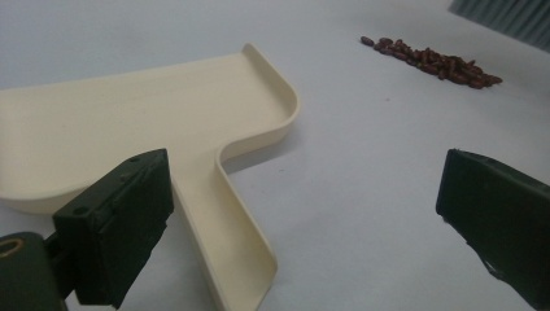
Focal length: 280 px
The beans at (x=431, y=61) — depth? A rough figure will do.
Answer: Depth: 289 millimetres.
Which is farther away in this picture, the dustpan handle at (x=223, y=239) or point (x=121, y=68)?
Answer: Point (x=121, y=68) sits farther back.
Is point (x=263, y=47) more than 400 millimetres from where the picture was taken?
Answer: No.
